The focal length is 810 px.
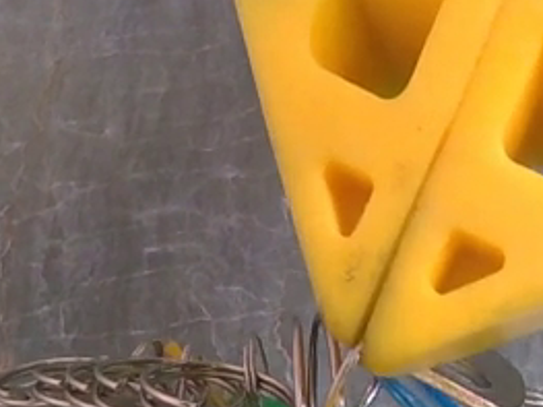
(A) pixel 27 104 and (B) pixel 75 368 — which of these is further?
(A) pixel 27 104

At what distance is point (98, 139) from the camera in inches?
10.95

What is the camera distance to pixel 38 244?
260mm

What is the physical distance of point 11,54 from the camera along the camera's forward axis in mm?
299

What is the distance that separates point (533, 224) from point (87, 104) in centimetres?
24.0

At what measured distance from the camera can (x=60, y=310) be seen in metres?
0.249

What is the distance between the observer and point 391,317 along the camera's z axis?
0.070 m

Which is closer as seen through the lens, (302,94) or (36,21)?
(302,94)

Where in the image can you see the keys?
[418,403]

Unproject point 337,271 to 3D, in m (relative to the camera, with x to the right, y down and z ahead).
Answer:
(0.006, 0.006, 0.072)

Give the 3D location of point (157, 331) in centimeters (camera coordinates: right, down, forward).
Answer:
(-3.3, 3.8, 24.4)

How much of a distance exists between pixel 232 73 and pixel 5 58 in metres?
0.084

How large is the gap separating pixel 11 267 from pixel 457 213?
215mm

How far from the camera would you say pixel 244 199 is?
0.861 feet

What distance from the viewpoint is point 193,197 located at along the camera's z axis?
0.264 m

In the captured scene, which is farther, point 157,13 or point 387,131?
point 157,13

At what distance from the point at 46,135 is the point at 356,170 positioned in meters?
0.228

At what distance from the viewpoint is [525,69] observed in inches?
2.49
